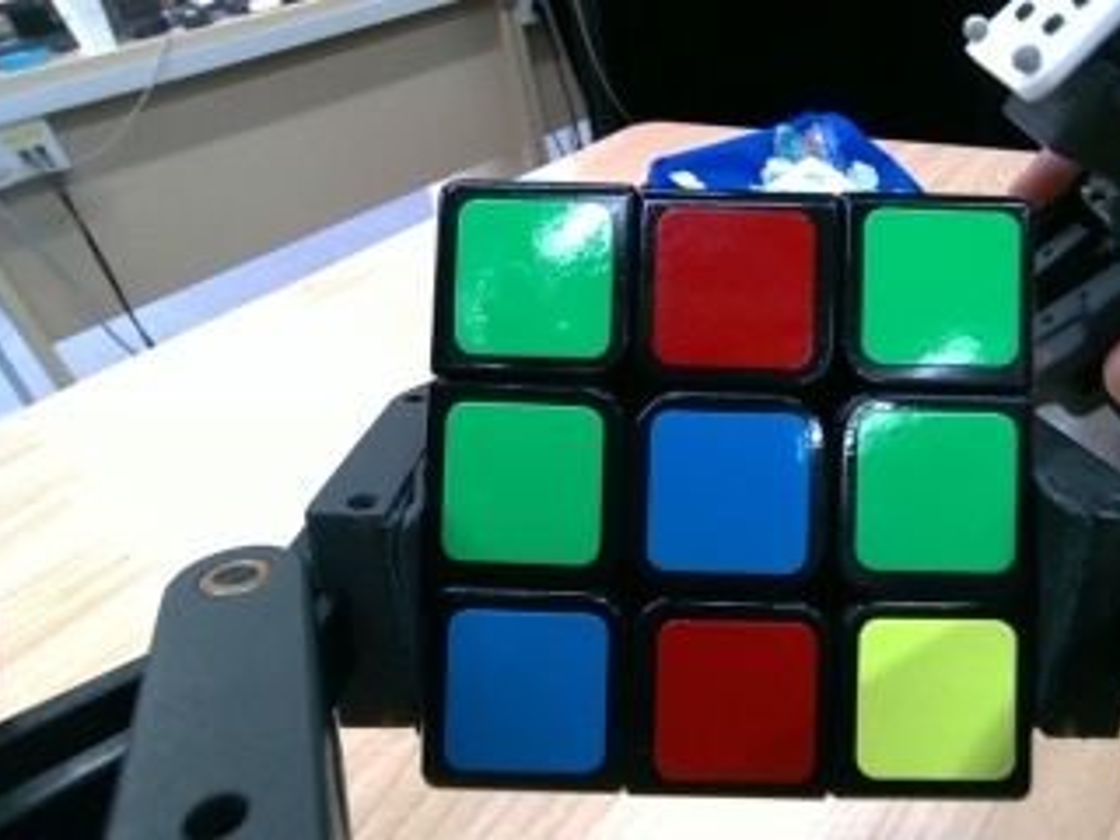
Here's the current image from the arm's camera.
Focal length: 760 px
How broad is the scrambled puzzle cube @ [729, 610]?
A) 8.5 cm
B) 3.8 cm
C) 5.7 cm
C
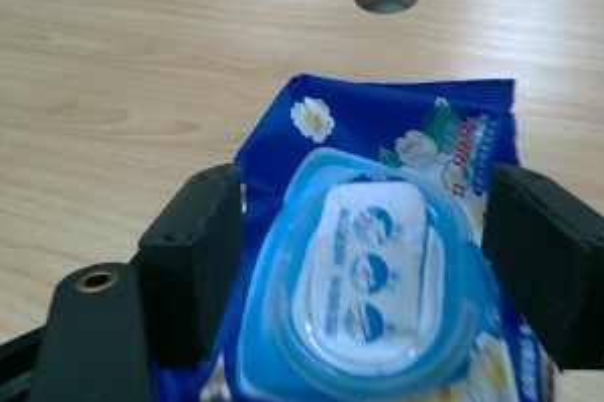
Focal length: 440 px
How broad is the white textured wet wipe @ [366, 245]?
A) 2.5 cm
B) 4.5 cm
B
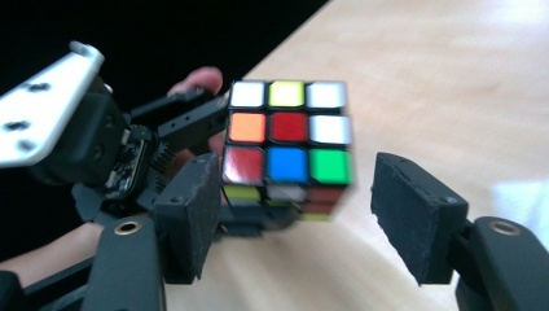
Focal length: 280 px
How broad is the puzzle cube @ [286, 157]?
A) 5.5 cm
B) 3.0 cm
A
